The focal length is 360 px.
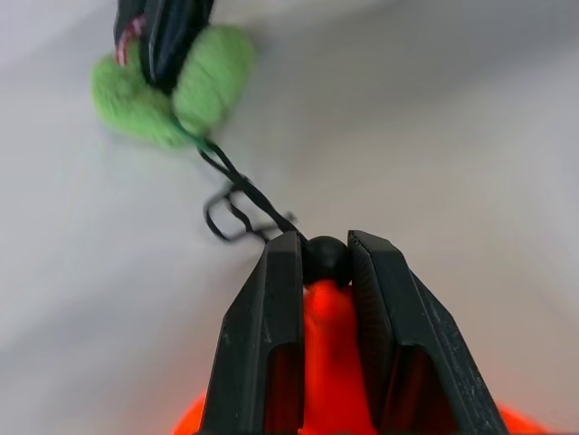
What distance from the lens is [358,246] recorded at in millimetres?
88

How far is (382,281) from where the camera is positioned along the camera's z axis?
7.1cm

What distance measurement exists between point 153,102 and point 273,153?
0.054 metres

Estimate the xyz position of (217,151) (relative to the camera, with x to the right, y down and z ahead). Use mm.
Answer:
(-31, -29, 156)

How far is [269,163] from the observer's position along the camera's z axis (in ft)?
0.494

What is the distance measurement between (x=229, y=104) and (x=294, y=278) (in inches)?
4.09

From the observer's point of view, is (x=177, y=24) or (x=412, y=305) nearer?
(x=412, y=305)

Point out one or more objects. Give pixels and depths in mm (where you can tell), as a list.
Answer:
- black cord [237,195]
- black bead [324,256]: 92 mm

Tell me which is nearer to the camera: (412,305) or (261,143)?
(412,305)

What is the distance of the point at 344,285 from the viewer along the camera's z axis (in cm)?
9.3

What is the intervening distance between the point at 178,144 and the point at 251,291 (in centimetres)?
10.0

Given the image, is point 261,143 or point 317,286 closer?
point 317,286

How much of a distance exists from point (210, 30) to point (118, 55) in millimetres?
42

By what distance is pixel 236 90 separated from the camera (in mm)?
152

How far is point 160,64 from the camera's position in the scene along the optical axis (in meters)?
0.149

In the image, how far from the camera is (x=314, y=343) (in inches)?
3.28

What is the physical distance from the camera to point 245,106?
0.168 meters

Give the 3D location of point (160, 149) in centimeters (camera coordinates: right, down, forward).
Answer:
(-5.9, -3.2, 16.5)
